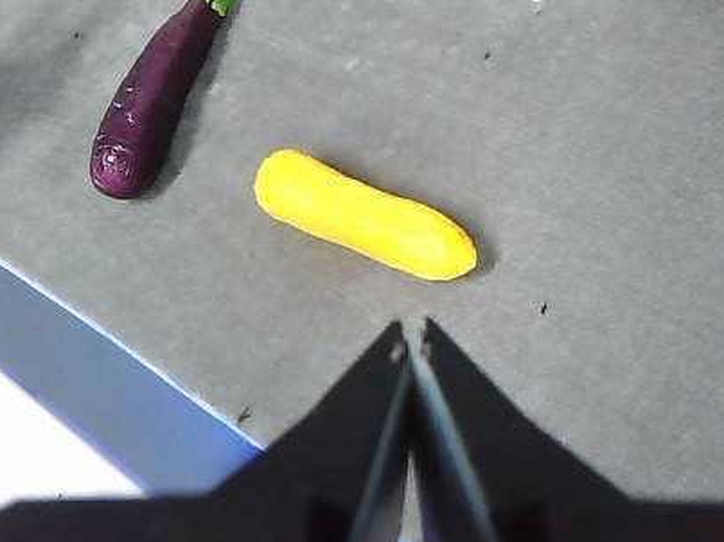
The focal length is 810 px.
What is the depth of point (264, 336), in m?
0.430
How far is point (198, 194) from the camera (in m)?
0.483
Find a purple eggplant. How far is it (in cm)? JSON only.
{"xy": [141, 119], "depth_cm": 47.7}
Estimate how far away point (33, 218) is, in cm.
50.4
